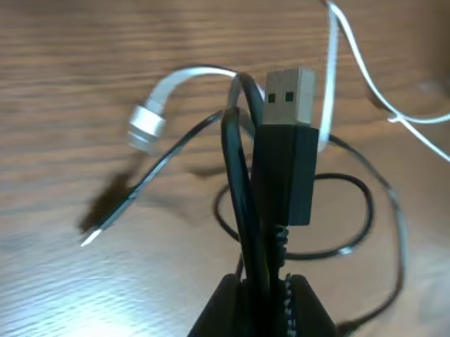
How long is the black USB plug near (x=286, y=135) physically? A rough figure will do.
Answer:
about 4 centimeters
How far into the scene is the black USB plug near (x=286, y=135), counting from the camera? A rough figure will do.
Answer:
about 9 centimeters
